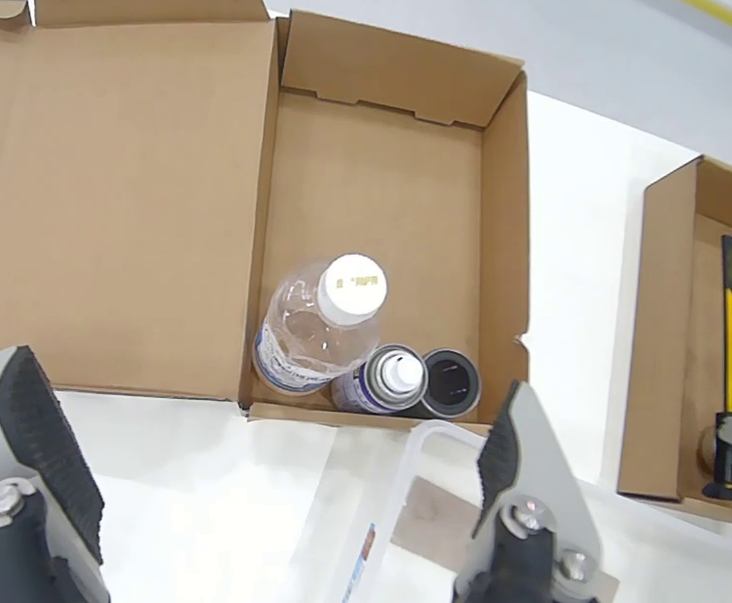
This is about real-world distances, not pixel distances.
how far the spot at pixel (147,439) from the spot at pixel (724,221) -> about 0.633 meters
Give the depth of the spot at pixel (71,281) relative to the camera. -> about 0.313 meters
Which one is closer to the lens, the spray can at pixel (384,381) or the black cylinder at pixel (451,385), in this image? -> the spray can
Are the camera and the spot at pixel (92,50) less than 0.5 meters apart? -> yes
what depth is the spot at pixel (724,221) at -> about 0.566 meters
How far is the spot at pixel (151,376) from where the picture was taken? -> about 0.293 meters
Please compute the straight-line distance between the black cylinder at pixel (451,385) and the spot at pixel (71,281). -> about 0.286 meters
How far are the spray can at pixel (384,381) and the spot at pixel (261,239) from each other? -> about 0.155 meters
